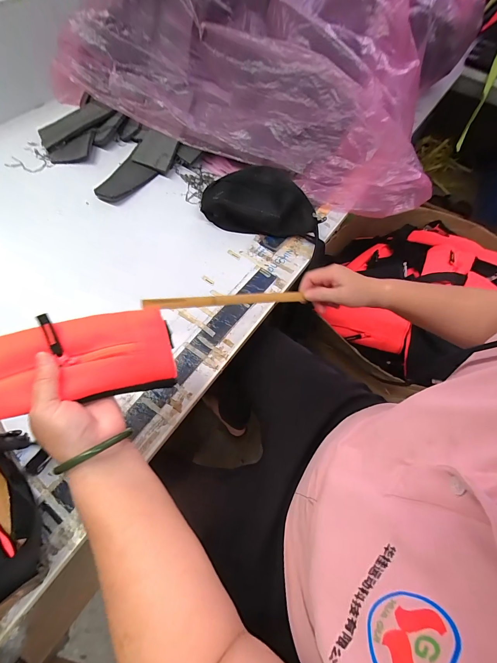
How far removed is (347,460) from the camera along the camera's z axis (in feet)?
1.015

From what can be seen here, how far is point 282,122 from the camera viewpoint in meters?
0.661

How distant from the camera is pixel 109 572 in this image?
0.226m

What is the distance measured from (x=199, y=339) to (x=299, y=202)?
1.103 ft

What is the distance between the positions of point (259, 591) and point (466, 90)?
1.822 meters

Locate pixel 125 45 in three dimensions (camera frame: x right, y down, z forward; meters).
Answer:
(-0.293, -0.680, 0.687)

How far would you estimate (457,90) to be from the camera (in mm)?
1178

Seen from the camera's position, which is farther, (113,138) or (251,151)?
(113,138)

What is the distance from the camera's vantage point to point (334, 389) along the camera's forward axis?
21.04 inches

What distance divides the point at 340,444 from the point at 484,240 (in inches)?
40.78

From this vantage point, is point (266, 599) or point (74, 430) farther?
point (266, 599)

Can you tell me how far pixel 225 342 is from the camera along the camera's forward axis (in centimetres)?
50.4

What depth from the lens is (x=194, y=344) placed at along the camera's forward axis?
1.621ft

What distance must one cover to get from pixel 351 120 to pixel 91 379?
0.695m

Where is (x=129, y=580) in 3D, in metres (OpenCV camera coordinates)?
(-0.091, 0.191, 0.221)

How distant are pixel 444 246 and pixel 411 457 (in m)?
0.748

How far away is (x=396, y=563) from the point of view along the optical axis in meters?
0.183

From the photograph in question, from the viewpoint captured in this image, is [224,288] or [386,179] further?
[386,179]

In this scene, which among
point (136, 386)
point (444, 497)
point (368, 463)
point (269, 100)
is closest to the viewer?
point (444, 497)

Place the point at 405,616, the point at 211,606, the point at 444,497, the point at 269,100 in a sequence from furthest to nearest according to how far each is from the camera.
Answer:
the point at 269,100
the point at 211,606
the point at 444,497
the point at 405,616

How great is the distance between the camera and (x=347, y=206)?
666 millimetres

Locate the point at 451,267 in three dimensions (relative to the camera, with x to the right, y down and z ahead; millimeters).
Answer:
(477, -151, 680)

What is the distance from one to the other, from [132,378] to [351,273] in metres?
0.342
